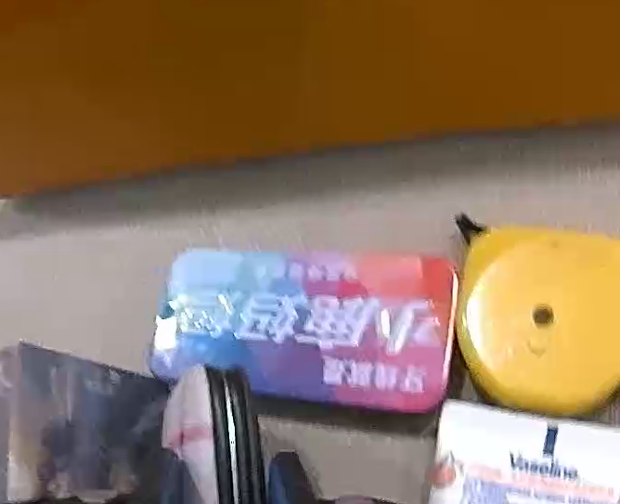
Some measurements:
Work out how far the spot at (230, 40) is from the camera's viewpoint. Write numbers in words.
two hundred twenty-one millimetres

What's the depth to the spot at (405, 2)? Write numbers in words.
two hundred three millimetres

I need to know: is the spot at (563, 99) over 100 millimetres from the camera?
yes

